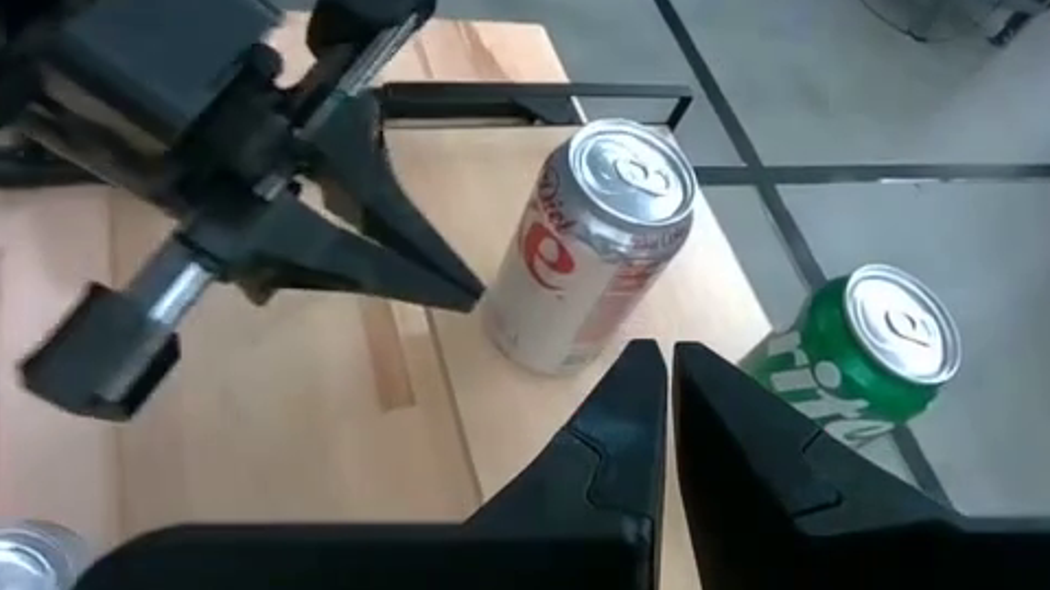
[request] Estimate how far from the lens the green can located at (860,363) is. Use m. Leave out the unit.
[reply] 0.27
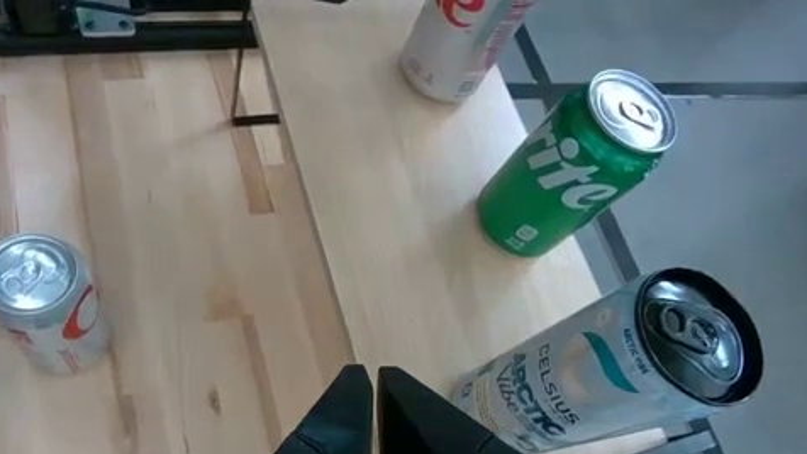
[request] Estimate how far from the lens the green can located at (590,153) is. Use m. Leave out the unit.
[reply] 0.29
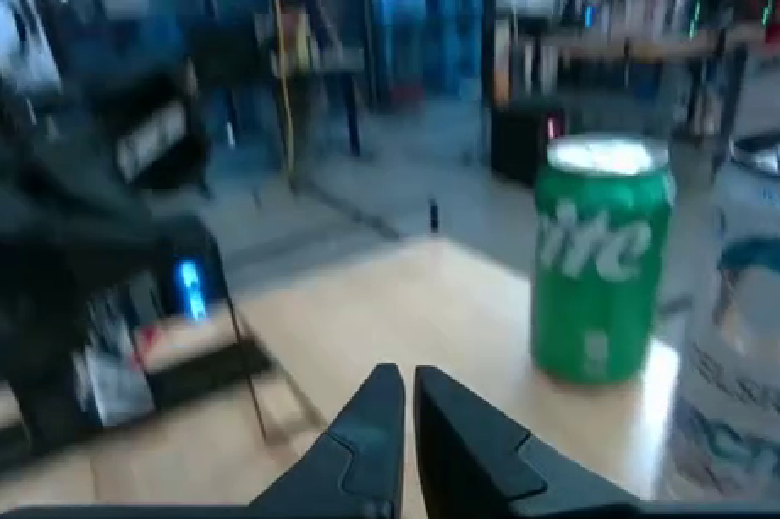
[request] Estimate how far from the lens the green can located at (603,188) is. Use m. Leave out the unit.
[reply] 0.24
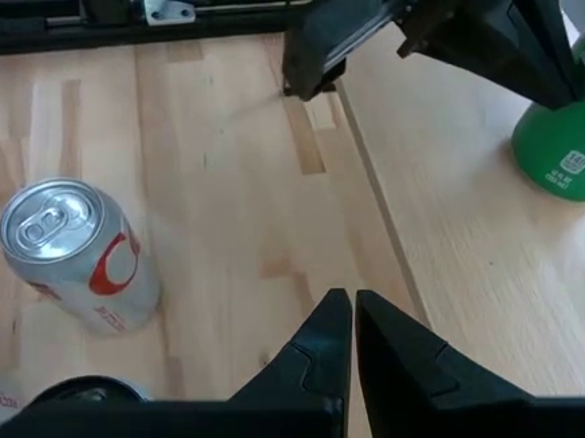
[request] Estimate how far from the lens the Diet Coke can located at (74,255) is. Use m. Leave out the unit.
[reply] 0.23
